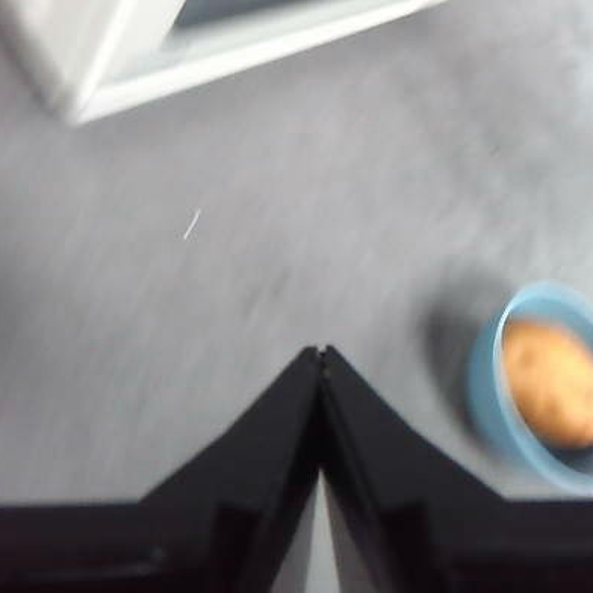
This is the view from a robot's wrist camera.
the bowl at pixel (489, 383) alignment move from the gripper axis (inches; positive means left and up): -4, -6
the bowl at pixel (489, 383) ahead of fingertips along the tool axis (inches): 9
